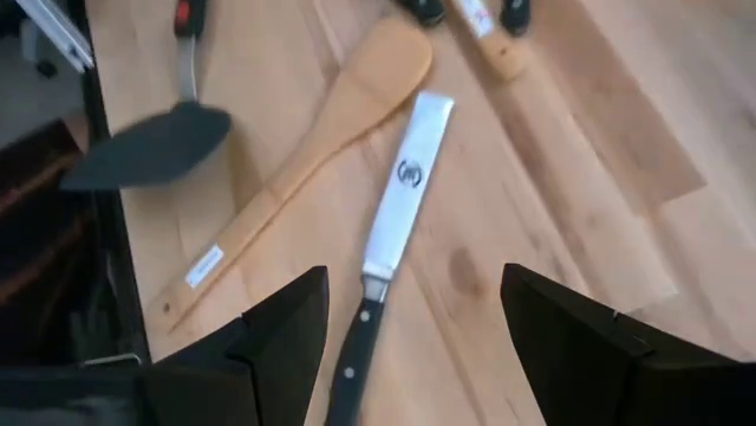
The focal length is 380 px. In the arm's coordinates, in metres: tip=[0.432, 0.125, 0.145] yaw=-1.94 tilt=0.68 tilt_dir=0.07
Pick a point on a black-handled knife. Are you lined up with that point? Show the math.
Black-handled knife: pixel (392, 224)
Going straight down, the gripper lands at: (479, 295)
Error right in the image ≈ -0.054 m
Error up in the image ≈ 0.048 m
Image right, in the arm's axes = (cos(yaw), sin(yaw)) = (cos(-1.94), sin(-1.94)) = (-0.361, -0.933)
Image up, in the arm's axes = (-sin(yaw), cos(yaw)) = (0.933, -0.361)
Move = error right × image right + error up × image up = -0.054 × (-0.361, -0.933) + 0.048 × (0.933, -0.361) = (0.064, 0.033) m
Goal = tip + move = (0.432, 0.125) + (0.064, 0.033) = (0.496, 0.158) m
Distance to move = √(0.064² + 0.033²) = 0.072 m
Lined up (within 0.02 m)? 0.072 ≥ 0.02, so no
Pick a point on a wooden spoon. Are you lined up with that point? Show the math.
Wooden spoon: pixel (384, 70)
Going straight down, the gripper lands at: (479, 295)
Error right in the image ≈ -0.062 m
Error up in the image ≈ 0.170 m
Image right, in the arm's axes = (cos(yaw), sin(yaw)) = (cos(-1.94), sin(-1.94)) = (-0.361, -0.933)
Image up, in the arm's axes = (-sin(yaw), cos(yaw)) = (0.933, -0.361)
Move = error right × image right + error up × image up = -0.062 × (-0.361, -0.933) + 0.170 × (0.933, -0.361) = (0.181, -0.004) m
Goal = tip + move = (0.432, 0.125) + (0.181, -0.004) = (0.613, 0.121) m
Distance to move = √(0.181² + (-0.004)²) = 0.181 m
Lined up (within 0.02 m)? 0.181 ≥ 0.02, so no
